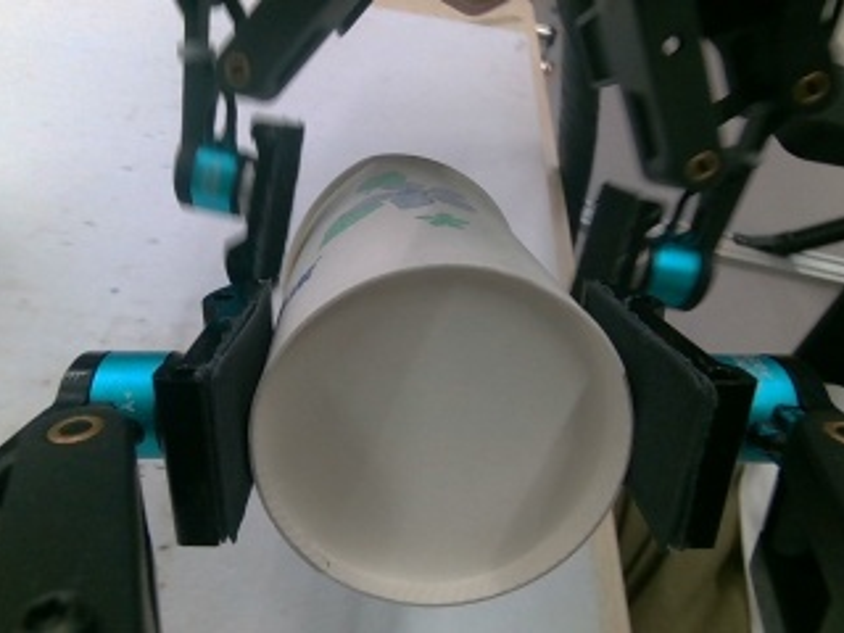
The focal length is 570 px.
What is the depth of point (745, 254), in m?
1.181
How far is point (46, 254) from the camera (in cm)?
25.4
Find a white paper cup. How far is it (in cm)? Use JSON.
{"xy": [441, 423], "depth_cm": 8.0}
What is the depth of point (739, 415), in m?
0.071
